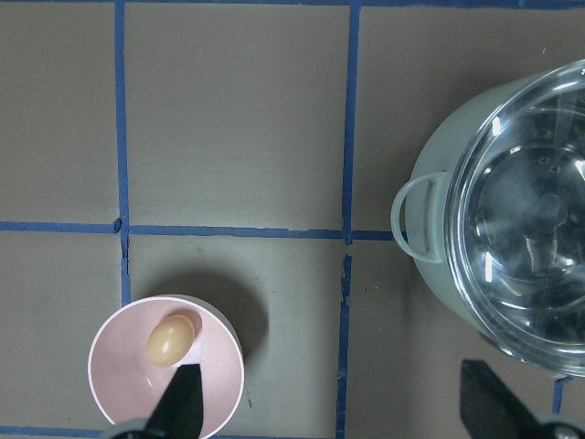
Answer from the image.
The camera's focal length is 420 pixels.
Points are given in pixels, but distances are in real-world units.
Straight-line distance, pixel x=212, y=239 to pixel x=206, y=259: 2.3 cm.
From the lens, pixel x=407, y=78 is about 43.4 cm away.
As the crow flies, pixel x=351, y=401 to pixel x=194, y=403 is 37.9 cm.
